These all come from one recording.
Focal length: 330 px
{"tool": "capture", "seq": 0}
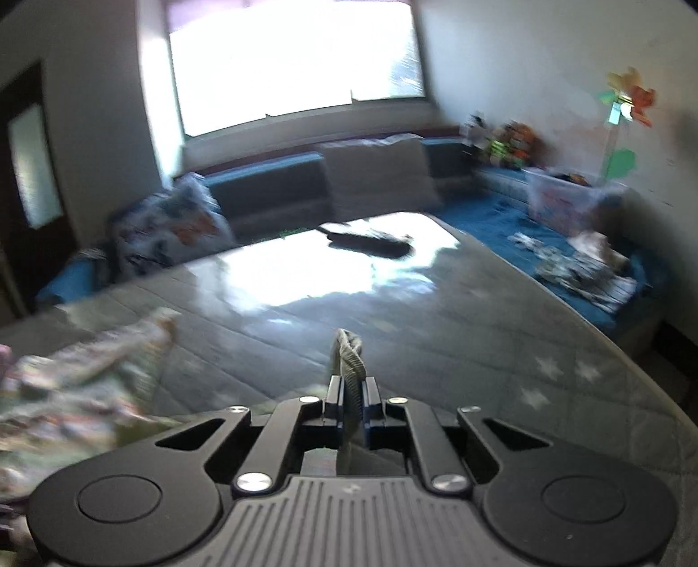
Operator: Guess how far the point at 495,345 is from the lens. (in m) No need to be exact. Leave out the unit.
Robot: 0.26
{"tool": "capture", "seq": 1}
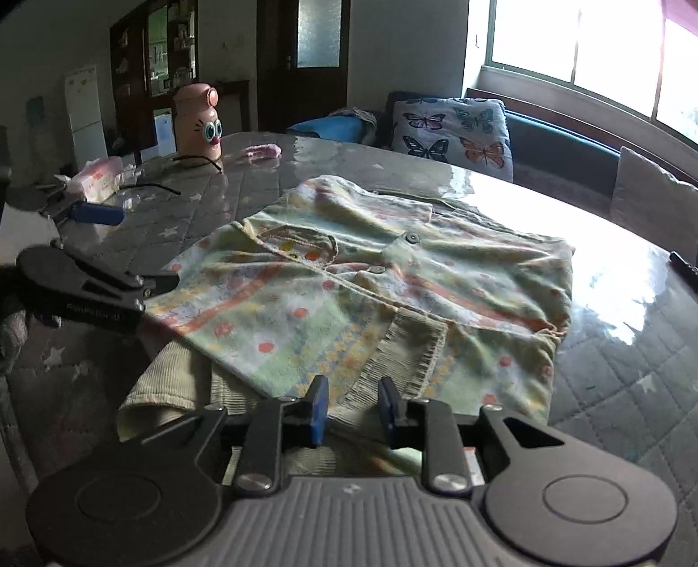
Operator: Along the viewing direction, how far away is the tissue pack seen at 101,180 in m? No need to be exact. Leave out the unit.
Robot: 0.41
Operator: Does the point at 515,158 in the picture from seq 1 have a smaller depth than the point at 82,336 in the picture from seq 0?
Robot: Nope.
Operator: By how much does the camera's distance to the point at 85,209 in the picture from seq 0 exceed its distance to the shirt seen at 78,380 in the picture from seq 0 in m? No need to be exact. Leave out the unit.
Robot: 1.35
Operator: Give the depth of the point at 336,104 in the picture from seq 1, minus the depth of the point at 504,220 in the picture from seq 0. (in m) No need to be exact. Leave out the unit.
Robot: 0.81
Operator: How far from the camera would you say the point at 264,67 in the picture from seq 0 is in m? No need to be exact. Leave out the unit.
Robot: 2.20
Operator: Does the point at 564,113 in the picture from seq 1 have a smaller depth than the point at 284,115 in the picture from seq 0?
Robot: Yep.
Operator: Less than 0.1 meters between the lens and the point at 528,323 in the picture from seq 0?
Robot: Nope.
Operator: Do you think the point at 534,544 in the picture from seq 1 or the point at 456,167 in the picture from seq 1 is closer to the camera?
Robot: point at 534,544 in the picture from seq 1
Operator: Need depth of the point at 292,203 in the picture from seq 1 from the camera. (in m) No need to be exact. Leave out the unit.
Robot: 0.37
